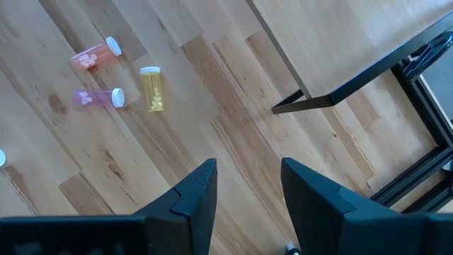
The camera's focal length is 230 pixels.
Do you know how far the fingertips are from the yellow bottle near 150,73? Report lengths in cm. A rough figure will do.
About 28 centimetres

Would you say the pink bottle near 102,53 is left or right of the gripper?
Left

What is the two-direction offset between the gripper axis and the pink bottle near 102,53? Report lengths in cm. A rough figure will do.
20 centimetres to the left, 4 centimetres up

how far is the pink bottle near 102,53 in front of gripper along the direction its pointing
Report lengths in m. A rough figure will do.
About 0.26 metres

